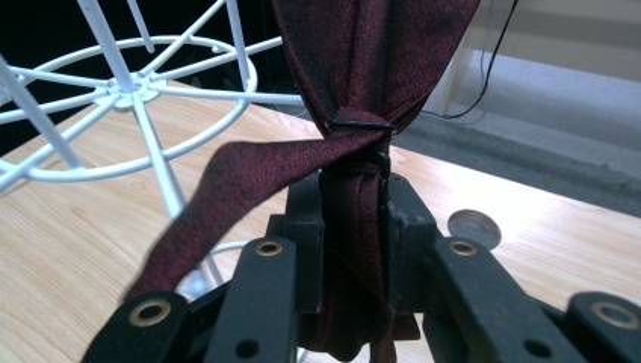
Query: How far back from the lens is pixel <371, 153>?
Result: 90mm
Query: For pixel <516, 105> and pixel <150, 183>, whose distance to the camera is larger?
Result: pixel <516, 105>
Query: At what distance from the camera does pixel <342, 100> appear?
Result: 91mm
